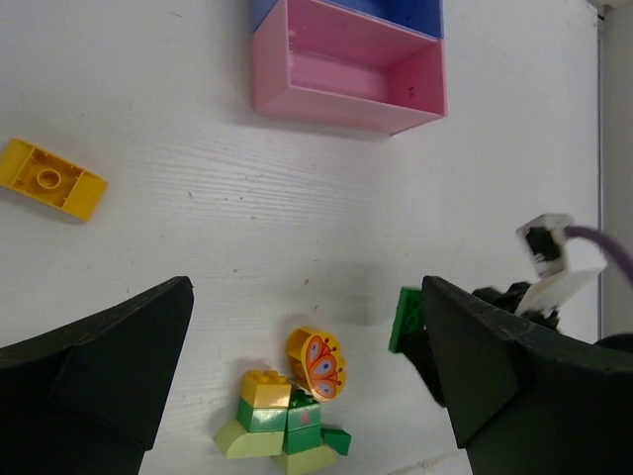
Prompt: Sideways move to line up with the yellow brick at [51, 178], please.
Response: Left by 17.2 cm.

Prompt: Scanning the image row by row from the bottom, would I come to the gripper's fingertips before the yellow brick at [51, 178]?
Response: Yes.

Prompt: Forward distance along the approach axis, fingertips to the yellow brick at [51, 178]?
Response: Approx. 11.4 cm.

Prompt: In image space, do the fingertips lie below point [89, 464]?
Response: No.

